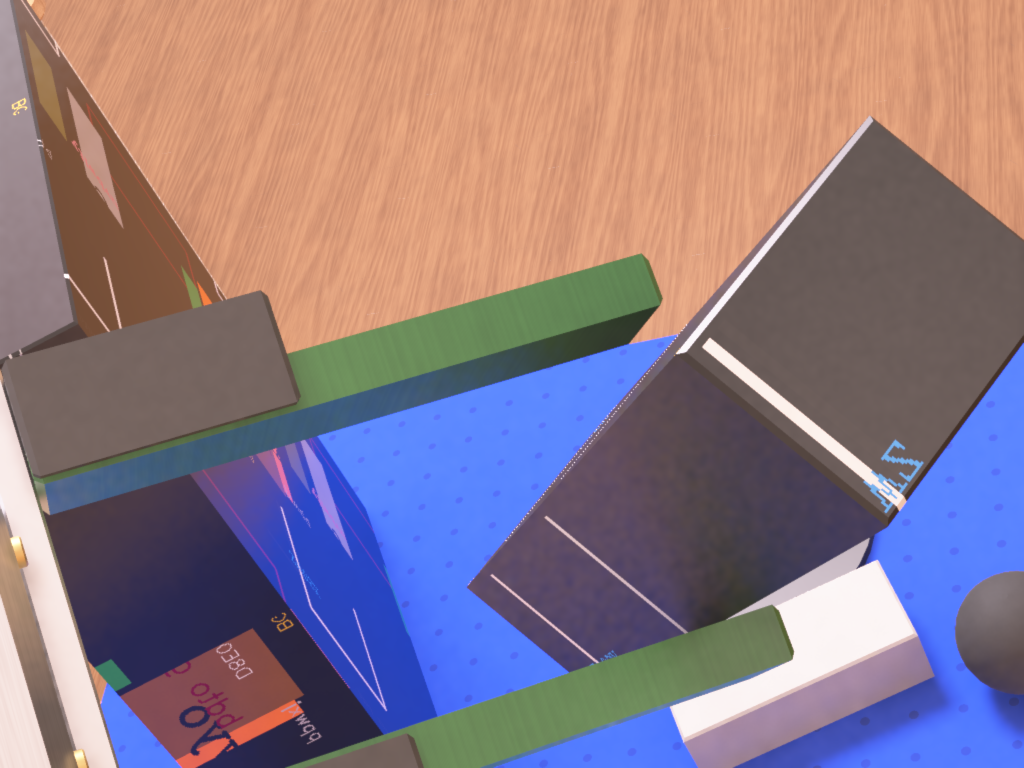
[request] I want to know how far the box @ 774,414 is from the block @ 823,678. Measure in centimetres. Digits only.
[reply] 43.0
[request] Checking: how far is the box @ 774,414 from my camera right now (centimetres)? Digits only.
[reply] 26.3
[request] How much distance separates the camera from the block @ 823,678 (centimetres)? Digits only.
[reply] 67.7
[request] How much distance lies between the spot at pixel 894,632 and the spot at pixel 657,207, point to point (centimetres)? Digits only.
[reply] 159.6
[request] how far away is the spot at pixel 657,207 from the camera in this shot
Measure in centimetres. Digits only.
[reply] 224.9
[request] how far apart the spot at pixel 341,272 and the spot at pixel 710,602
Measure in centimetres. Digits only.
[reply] 207.3
